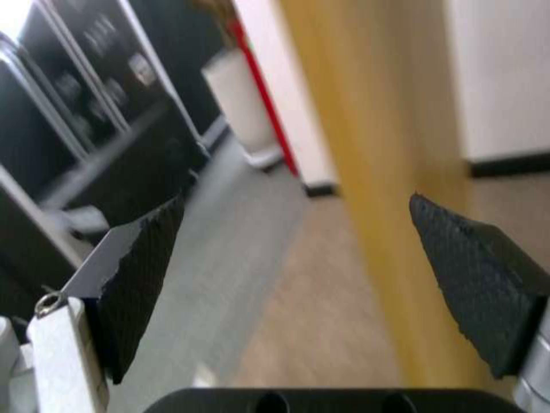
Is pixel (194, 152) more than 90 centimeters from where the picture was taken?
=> Yes.
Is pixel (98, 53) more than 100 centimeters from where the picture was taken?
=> Yes.
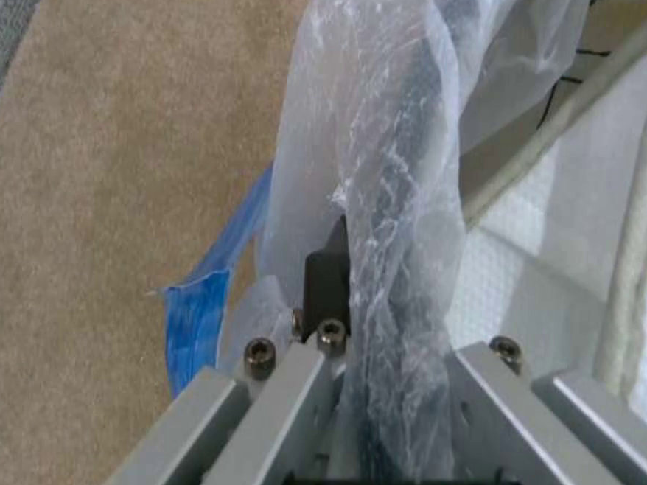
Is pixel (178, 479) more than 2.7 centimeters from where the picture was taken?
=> Yes.
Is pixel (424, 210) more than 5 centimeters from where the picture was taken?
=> Yes.
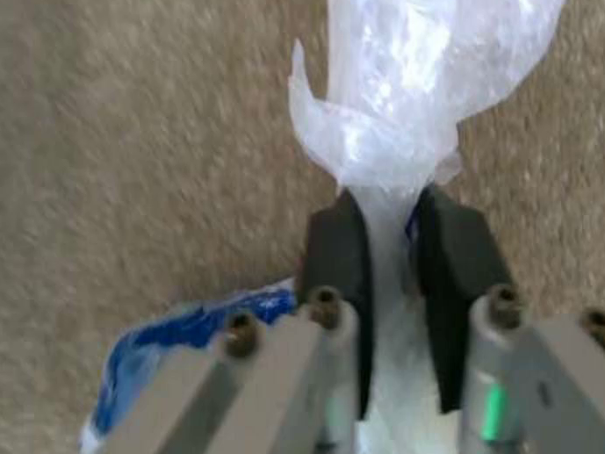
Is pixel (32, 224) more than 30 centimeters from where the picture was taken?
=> No.
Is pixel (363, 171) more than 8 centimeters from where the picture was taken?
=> Yes.
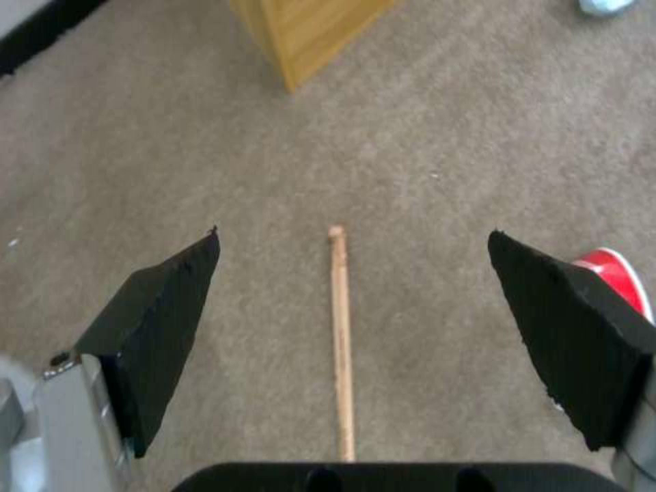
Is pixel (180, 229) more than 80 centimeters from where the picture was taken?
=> No.
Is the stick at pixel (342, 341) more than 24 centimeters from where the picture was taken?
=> Yes.
